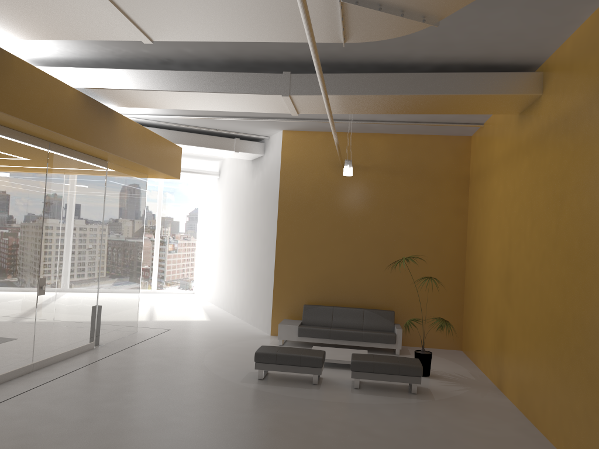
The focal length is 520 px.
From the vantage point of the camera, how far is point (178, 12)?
15.8 feet

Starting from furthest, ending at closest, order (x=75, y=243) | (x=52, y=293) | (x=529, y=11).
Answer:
(x=75, y=243)
(x=52, y=293)
(x=529, y=11)

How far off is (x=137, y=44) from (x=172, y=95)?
84 cm

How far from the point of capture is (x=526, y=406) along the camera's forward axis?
21.6ft

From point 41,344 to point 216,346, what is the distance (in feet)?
10.4

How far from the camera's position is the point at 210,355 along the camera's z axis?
903cm

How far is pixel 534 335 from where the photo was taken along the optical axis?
6.39 meters

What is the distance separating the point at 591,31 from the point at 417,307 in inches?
268

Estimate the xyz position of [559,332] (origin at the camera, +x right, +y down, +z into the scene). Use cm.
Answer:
(282, 117, 562)

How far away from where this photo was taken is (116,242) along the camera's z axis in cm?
963

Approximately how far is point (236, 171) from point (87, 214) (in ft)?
21.2

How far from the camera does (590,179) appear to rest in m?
5.05

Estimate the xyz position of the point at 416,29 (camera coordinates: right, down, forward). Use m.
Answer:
(1.10, -1.84, 4.89)

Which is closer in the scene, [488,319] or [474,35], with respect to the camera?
[474,35]

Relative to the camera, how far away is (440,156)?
1100 centimetres

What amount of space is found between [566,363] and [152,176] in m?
8.57

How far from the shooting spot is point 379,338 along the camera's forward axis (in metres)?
9.92

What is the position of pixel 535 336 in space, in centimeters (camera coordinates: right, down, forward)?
(290, 138, 637)

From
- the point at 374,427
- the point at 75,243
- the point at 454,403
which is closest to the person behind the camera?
the point at 374,427

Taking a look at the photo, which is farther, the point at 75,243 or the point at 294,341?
the point at 294,341

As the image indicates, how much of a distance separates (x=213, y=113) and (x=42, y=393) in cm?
594

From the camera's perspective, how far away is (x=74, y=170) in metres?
8.16

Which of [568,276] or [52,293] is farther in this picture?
[52,293]
